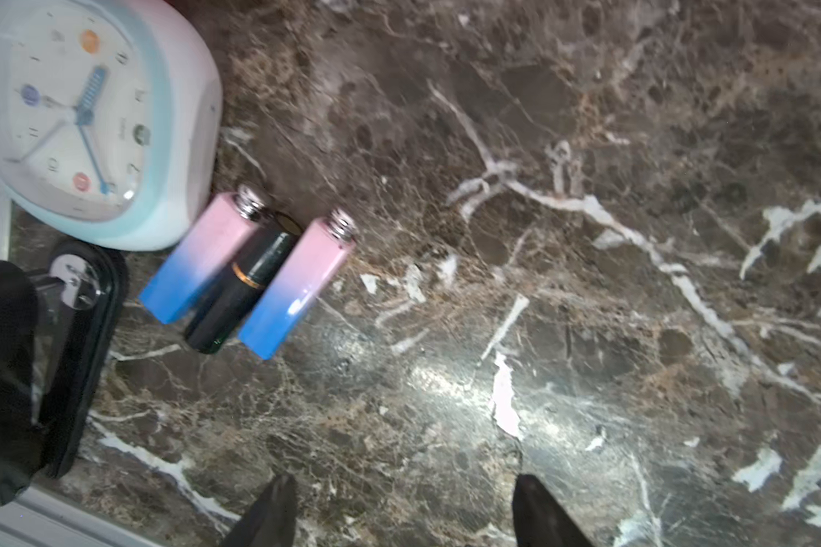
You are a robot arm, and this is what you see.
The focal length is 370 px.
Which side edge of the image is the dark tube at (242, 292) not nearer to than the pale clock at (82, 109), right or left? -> Left
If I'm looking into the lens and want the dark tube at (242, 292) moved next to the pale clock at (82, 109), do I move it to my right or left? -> Right
